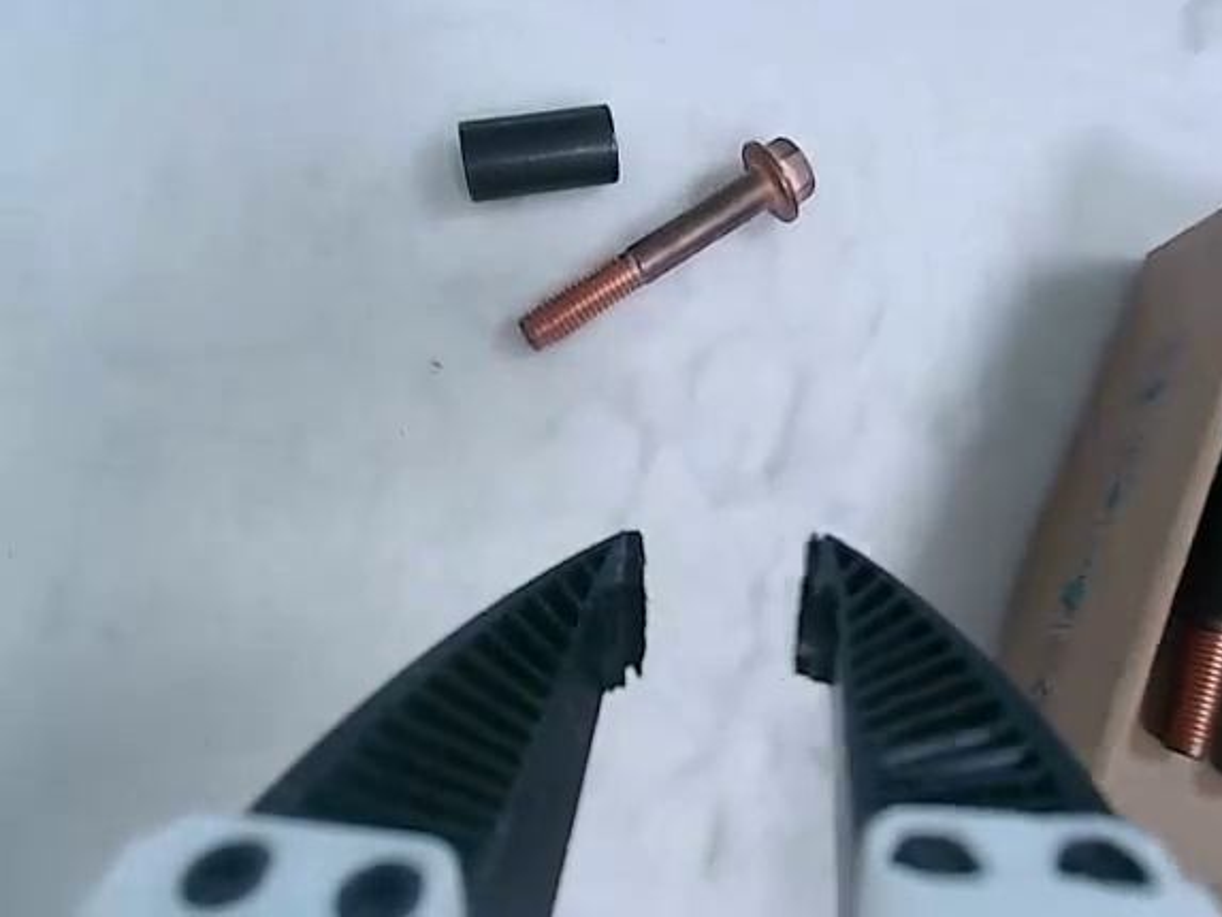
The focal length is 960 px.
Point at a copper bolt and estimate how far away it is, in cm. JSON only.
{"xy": [775, 182], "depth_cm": 21.6}
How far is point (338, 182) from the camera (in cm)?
21.9
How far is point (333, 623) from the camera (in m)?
0.20
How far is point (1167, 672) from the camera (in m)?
0.22
